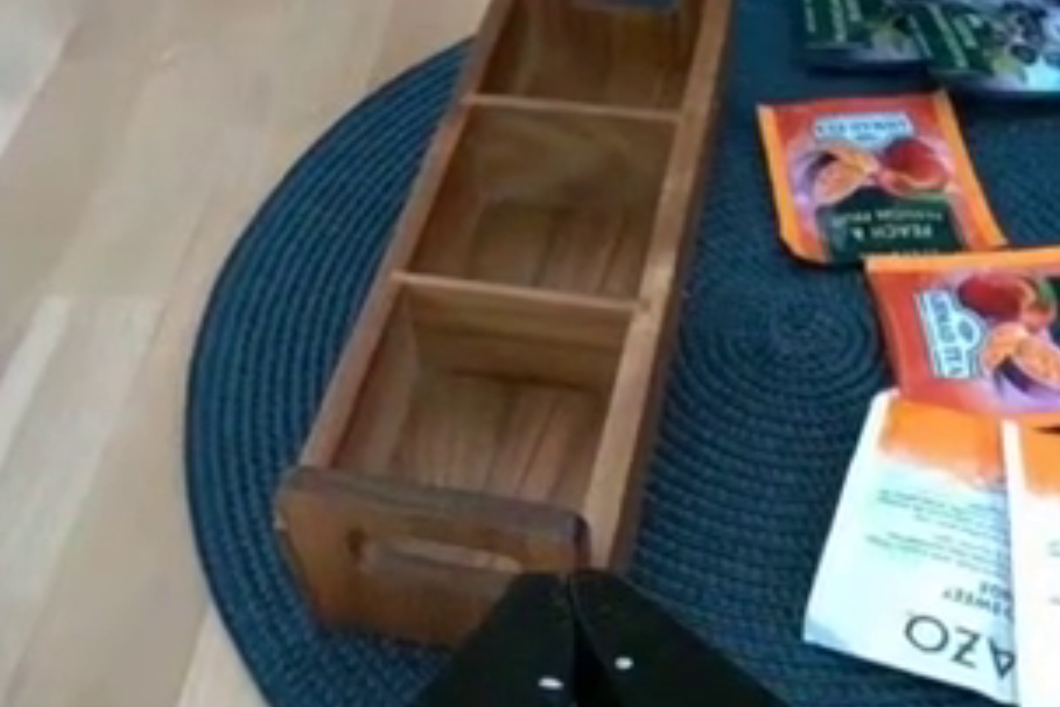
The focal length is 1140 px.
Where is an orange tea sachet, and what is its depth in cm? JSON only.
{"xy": [1023, 327], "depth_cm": 32.5}
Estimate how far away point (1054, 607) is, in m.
0.27
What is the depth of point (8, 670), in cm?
30.1
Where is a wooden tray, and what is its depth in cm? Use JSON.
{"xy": [533, 470], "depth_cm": 30.8}
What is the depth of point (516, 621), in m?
0.09
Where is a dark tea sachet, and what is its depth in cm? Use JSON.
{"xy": [1016, 40], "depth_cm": 39.8}
